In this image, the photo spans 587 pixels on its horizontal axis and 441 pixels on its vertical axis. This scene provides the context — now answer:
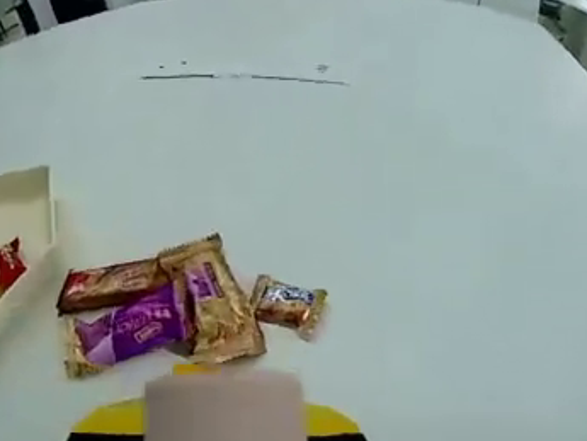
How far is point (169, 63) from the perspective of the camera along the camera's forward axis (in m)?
0.485

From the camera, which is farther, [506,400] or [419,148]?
[419,148]

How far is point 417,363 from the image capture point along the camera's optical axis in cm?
17.5

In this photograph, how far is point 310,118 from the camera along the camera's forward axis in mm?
340

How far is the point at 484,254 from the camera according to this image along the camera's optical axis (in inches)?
8.69

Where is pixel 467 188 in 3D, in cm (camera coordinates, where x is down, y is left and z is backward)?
(-2.7, -14.1, -26.5)

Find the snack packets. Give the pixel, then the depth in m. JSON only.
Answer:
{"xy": [174, 307], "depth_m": 0.187}

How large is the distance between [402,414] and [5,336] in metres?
0.265

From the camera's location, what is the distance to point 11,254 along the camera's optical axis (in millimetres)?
220

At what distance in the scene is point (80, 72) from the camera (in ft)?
1.764

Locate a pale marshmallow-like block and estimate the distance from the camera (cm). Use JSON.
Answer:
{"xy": [216, 428], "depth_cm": 5.2}

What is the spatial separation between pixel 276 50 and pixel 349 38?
120 mm

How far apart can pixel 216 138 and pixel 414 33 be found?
1.357ft

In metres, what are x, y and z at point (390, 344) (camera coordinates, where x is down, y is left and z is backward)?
(0.066, -0.055, -0.184)

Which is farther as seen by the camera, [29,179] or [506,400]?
[29,179]

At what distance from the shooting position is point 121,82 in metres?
0.464

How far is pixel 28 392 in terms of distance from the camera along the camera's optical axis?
0.161m

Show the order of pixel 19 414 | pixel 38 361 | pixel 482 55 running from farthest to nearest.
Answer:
pixel 482 55 > pixel 38 361 > pixel 19 414

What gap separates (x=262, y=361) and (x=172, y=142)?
0.237 meters
